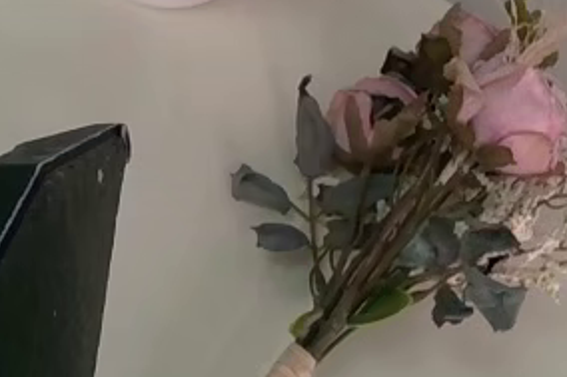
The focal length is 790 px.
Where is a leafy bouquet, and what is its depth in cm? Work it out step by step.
Position in the image: (454, 172)
Endpoints: (334, 97), (443, 324)
Span in the image = √((443 − 334)² + (324 − 97)²) = 252 px
Actual span ≈ 9.9 cm
Distance = focal length × actual span ÷ span in the image = 790 × 9.9 ÷ 252 = 31.0 cm
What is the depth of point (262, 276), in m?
0.286
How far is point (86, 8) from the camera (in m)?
0.342
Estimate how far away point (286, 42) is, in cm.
37.1
